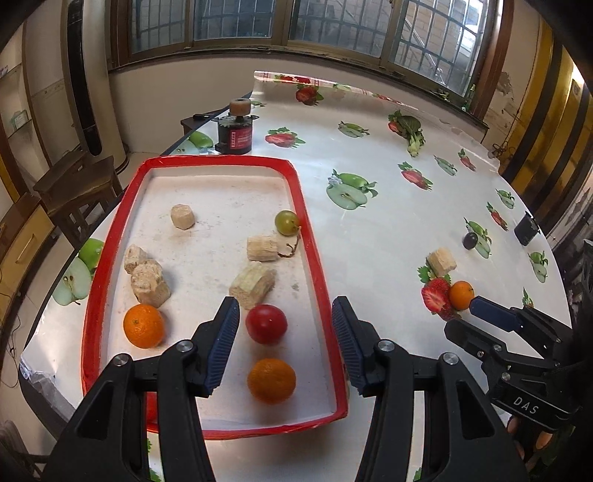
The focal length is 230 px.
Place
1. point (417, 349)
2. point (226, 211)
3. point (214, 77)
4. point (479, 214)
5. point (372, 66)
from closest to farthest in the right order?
1. point (417, 349)
2. point (226, 211)
3. point (479, 214)
4. point (372, 66)
5. point (214, 77)

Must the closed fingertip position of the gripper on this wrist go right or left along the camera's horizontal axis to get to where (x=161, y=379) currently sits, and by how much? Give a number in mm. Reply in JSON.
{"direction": "left", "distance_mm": 40}

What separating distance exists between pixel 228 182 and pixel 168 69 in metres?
1.56

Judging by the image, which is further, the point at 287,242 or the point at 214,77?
the point at 214,77

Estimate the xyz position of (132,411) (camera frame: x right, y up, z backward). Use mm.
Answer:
(-50, -56, -47)

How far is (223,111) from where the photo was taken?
1.431 ft

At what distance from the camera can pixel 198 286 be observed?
0.20 metres

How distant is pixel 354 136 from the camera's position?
45.9cm

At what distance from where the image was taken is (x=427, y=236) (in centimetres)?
28.2

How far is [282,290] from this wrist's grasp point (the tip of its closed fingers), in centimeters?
7.9

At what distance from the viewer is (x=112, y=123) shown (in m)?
1.23

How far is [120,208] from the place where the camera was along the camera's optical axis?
0.659 ft

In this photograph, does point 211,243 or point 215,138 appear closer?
point 211,243

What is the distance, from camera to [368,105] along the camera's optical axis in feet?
1.69

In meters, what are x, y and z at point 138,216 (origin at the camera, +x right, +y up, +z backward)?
(-0.175, 0.031, -0.232)

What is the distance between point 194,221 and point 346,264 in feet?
0.56

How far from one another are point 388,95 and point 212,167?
1275mm

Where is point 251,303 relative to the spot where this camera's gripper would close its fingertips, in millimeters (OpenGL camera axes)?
(-28, -15, -52)

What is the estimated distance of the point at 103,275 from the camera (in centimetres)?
16.2

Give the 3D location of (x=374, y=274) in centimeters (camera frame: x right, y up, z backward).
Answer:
(9.7, -3.4, -23.4)

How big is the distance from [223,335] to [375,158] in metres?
0.43

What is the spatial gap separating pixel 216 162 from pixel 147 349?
0.782ft

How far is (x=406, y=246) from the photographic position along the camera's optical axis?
0.868ft

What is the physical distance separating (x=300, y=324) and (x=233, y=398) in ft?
0.28

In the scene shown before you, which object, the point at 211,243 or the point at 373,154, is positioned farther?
the point at 373,154

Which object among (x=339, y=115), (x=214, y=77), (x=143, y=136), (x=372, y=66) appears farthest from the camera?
(x=143, y=136)

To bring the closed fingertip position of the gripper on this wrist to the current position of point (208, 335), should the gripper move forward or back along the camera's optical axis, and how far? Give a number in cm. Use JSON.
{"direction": "back", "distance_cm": 4.7}
